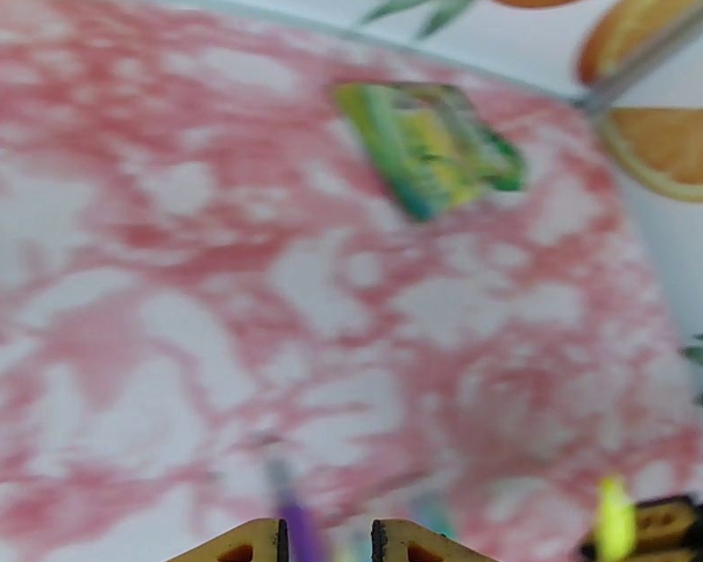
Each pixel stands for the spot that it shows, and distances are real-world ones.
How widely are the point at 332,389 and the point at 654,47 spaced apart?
2.213 ft

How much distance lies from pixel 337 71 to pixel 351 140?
0.245 ft

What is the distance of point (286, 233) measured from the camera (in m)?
0.397

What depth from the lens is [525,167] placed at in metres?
0.614

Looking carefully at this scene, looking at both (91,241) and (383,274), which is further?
(383,274)

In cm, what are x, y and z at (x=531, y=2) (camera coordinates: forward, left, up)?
(58.7, -20.0, 30.2)

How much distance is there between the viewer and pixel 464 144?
1.655ft

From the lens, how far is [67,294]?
0.970ft

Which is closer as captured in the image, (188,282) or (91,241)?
(91,241)

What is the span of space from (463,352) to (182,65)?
0.966 ft

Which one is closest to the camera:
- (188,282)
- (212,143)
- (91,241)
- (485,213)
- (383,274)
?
(91,241)

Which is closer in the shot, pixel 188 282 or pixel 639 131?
pixel 188 282

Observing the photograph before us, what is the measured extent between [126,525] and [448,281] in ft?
0.985

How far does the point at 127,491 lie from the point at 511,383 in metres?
0.305

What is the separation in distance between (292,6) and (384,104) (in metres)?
0.136

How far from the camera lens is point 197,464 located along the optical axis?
0.987ft

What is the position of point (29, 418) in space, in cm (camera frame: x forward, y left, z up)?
(25.9, 15.6, -6.9)

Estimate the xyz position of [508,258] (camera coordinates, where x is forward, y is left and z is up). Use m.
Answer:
(0.528, -0.140, 0.019)

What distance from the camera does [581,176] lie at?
2.255 ft

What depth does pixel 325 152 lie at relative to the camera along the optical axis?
17.58 inches

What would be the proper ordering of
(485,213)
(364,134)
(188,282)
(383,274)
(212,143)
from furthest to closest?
(485,213) → (364,134) → (383,274) → (212,143) → (188,282)

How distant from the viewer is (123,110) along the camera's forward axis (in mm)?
359

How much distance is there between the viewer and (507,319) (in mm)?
492
